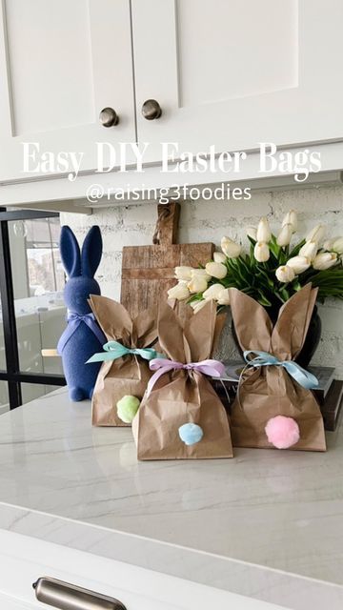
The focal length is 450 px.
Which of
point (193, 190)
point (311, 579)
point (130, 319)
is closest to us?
point (311, 579)

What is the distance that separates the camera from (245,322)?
2.56ft

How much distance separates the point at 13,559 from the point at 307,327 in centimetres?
59

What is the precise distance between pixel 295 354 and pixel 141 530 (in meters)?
0.38

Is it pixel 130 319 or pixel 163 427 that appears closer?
pixel 163 427

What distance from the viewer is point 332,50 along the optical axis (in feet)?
2.24

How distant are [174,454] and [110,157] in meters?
0.56

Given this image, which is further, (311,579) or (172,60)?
(172,60)

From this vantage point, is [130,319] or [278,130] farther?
[130,319]

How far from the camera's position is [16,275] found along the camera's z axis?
66.7 inches

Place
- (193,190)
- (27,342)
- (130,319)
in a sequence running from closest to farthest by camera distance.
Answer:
(130,319), (193,190), (27,342)

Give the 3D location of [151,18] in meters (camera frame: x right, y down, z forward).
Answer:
(-0.04, -0.51, 0.79)

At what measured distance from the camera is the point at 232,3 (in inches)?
29.1

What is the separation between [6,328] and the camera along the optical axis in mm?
1686

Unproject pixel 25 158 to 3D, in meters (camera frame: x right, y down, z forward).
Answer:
(-0.31, -0.31, 0.95)

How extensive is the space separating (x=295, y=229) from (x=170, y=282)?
36 centimetres

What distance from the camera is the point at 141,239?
125 centimetres

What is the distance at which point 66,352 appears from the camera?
105 centimetres

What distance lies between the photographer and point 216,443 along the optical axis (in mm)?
736

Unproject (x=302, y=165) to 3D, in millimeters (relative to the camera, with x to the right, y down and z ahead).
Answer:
(223, -237, 759)

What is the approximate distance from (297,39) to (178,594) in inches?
32.2

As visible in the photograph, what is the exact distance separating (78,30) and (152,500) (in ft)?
2.79

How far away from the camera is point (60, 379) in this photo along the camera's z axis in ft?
5.17
